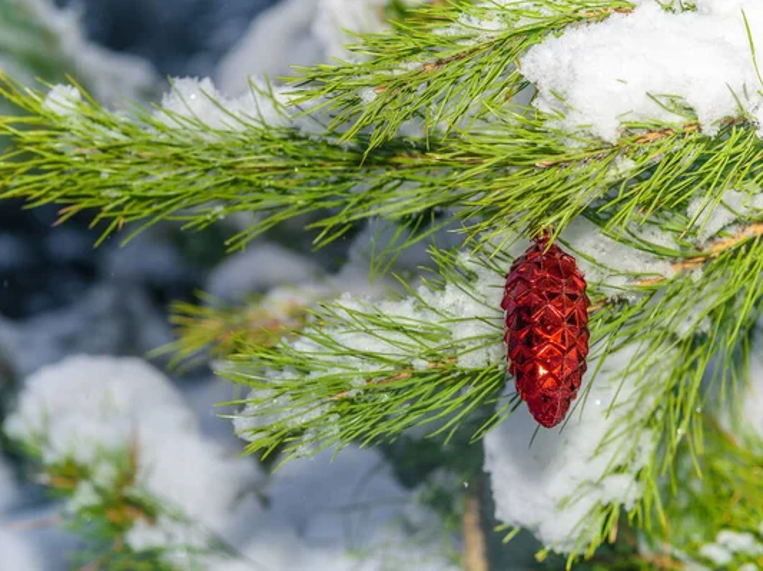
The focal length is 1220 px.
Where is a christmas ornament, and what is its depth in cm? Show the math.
Pixel: (546, 329)
Opposite edges: (543, 233), (550, 427)
Size in the image = sqrt((550 - 543)^2 + (427 - 233)^2) = 194 px
True size ≈ 9.3 cm
Distance = focal length * true size / size in the image = 1220 * 9.3 / 194 = 58.5 cm
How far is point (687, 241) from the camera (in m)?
0.635
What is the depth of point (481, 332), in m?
0.641
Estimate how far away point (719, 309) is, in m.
0.651
